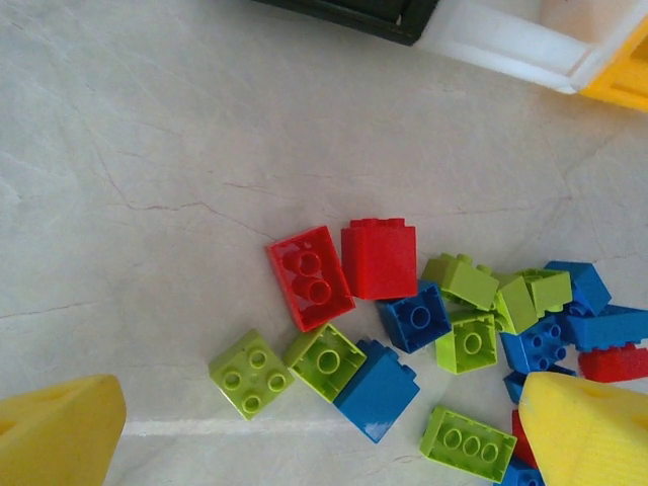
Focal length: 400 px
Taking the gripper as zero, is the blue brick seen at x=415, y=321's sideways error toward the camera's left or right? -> right
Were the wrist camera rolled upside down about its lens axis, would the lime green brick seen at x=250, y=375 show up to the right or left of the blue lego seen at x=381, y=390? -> right
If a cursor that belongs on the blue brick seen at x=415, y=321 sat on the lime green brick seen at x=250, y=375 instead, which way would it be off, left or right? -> left
